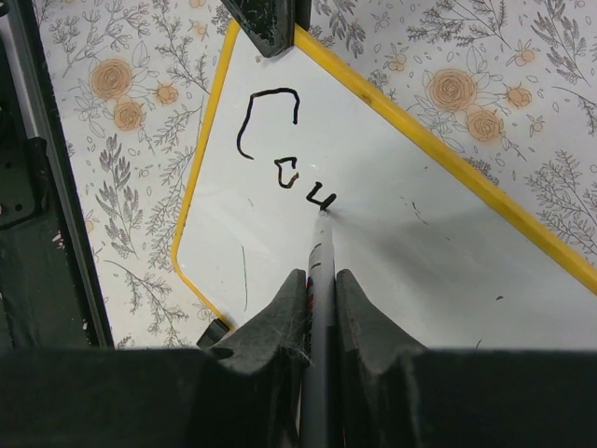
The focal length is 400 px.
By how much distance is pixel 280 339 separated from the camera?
0.084 meters

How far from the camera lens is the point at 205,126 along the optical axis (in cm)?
21.8

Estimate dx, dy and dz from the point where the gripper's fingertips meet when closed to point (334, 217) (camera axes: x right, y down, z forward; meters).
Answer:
(0.009, -0.023, 0.044)

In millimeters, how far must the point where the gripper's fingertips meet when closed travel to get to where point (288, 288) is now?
29

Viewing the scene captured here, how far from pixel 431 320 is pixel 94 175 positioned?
312 mm

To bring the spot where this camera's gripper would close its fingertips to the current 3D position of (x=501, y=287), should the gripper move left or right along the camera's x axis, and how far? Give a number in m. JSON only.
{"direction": "right", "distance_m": 0.074}

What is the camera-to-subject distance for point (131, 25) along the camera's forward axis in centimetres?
38.5

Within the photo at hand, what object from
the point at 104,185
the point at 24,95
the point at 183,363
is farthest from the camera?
the point at 24,95

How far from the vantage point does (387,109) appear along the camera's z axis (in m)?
0.151

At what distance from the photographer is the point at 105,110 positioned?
374mm

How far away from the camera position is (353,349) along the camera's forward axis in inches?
3.04

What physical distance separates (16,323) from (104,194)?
128 mm

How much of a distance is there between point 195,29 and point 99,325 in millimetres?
274

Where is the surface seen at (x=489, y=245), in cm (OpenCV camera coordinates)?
(7.5, 0.8, 15.3)

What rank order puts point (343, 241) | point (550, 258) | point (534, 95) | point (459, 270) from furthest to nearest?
point (534, 95), point (343, 241), point (459, 270), point (550, 258)

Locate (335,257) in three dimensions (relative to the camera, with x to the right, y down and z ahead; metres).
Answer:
(0.019, 0.017, 0.205)

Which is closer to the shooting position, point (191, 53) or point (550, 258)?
point (550, 258)

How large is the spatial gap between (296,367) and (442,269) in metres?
0.107

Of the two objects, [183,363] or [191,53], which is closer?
[183,363]

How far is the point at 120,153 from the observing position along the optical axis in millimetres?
365

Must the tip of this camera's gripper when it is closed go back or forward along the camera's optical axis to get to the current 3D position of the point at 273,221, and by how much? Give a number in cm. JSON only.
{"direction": "forward", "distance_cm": 7.1}

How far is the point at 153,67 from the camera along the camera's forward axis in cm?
37.5

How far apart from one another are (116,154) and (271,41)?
25.3cm

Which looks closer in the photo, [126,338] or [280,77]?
[280,77]

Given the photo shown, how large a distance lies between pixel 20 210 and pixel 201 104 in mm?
180

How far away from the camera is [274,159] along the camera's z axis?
0.650 ft

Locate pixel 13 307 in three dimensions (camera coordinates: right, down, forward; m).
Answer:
(-0.240, 0.071, 0.351)
